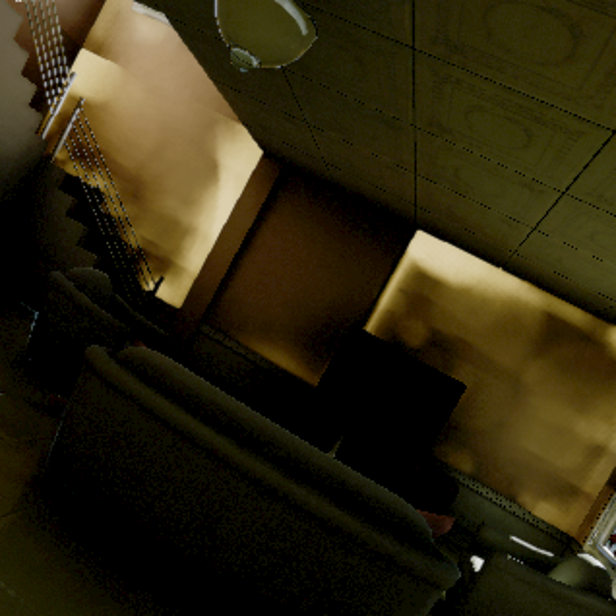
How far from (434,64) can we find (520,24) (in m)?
0.70

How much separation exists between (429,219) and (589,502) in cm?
330

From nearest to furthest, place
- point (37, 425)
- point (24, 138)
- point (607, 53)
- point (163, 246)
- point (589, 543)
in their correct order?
point (607, 53)
point (37, 425)
point (589, 543)
point (24, 138)
point (163, 246)

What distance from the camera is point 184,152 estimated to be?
755cm

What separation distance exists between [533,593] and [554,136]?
9.02 ft

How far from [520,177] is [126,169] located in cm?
522

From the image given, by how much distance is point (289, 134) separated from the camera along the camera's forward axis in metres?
5.89

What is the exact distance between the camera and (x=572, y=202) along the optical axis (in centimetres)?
395

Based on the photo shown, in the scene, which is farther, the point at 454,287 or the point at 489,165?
the point at 454,287

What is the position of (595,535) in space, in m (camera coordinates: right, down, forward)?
(2.68, 2.15, 5.93)

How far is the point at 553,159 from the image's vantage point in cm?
350

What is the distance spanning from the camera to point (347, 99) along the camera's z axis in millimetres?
4215

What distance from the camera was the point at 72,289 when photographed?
466 cm

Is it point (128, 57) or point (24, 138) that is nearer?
point (24, 138)

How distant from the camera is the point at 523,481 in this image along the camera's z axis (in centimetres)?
655

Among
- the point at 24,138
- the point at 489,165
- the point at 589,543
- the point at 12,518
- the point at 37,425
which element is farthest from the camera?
the point at 24,138

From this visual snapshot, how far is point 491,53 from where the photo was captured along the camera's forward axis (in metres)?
2.78

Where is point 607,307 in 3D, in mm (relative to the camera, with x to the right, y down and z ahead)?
(2780, 2, 5997)

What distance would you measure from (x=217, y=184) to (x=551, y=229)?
409 cm

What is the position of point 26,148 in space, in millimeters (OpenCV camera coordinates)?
(-3015, -1693, 6471)

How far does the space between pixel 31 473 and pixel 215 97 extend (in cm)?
558

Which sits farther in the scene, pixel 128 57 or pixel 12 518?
pixel 128 57

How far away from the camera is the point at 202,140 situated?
7.53 m
